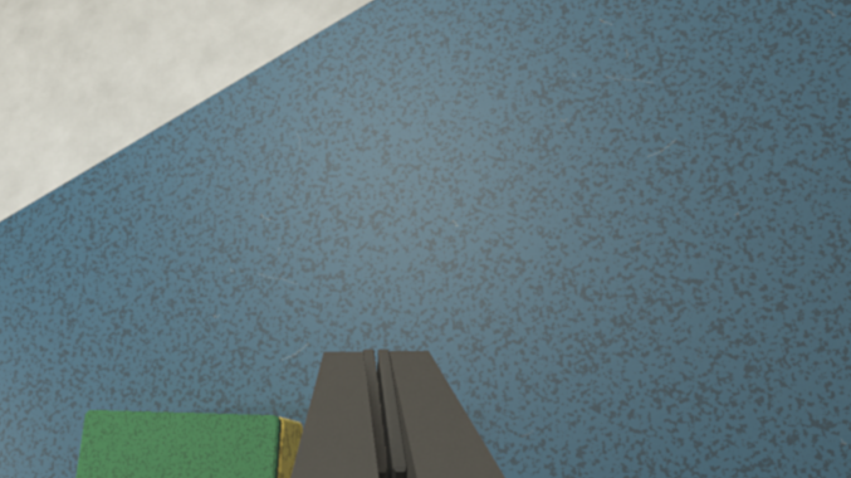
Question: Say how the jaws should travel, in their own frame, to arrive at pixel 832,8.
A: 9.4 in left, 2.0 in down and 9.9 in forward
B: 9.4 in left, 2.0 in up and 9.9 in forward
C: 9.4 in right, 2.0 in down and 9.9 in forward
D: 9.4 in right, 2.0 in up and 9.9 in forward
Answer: D

